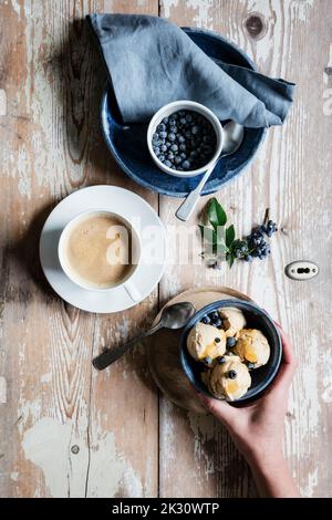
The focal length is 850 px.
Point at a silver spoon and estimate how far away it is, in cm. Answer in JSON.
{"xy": [165, 321], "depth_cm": 103.3}
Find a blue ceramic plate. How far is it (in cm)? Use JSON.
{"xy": [136, 134], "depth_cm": 104.6}
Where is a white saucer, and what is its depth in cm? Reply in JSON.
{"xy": [124, 210], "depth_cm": 104.4}
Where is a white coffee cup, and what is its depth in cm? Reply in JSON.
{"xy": [134, 255], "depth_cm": 102.2}
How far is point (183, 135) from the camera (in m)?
1.03
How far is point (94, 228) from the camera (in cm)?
102.4
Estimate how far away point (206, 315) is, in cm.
99.5
